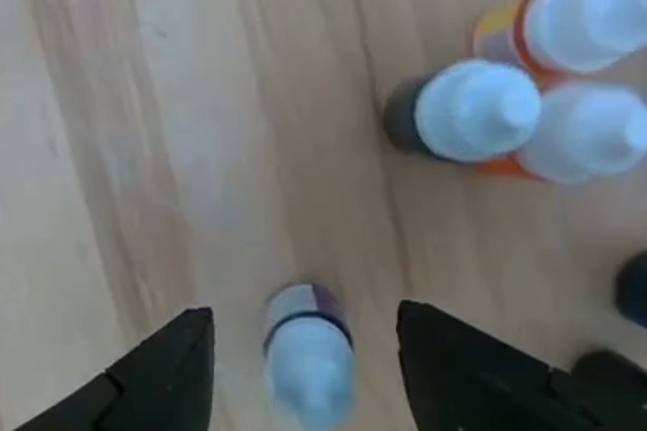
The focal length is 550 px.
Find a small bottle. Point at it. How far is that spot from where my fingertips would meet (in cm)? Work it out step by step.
Where the fingertips would meet: at (302, 319), depth ≈ 11.0 cm
Small bottle: at (462, 113), depth ≈ 8.8 cm
Ahead = object depth − fingertip depth = 8.8 − 11.0 = -2.2 cm
Right of the fingertips ≈ 2.4 cm
Down from the fingertips ≈ -3.7 cm
Distance = √(ahead² + right² + down²) = √((-2.2)² + 2.4² + (-3.7)²) = 4.9 cm
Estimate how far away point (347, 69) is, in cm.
12.5
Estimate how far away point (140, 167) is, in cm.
12.9
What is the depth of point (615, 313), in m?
0.134
